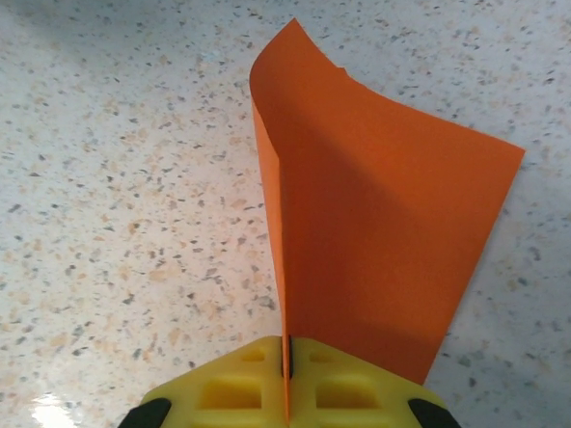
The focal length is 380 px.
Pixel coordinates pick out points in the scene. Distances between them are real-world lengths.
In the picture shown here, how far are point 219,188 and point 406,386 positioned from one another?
0.092 m

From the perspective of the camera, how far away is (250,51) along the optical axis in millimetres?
162

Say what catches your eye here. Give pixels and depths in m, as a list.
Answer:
- sheet [378,244]: 0.122 m

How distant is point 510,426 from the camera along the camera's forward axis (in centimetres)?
10.0

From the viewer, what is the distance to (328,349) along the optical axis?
0.081 meters

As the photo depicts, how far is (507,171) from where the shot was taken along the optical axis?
0.427 feet

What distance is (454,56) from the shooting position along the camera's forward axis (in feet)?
0.508

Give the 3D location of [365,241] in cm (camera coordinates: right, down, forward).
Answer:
(2.6, 0.9, 12.3)

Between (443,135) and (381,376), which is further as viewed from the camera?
(443,135)

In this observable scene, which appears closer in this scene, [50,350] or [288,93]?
[50,350]

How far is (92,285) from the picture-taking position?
4.83 inches

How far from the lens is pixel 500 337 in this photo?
110 mm

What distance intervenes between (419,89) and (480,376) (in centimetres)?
10.4

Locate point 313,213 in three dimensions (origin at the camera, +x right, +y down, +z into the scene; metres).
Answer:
(0.010, 0.000, 0.127)

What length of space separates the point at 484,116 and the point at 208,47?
11.6 cm

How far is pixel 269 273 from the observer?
0.121 meters

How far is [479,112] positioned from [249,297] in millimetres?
110

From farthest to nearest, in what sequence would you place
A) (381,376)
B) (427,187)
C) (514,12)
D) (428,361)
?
(514,12)
(427,187)
(428,361)
(381,376)
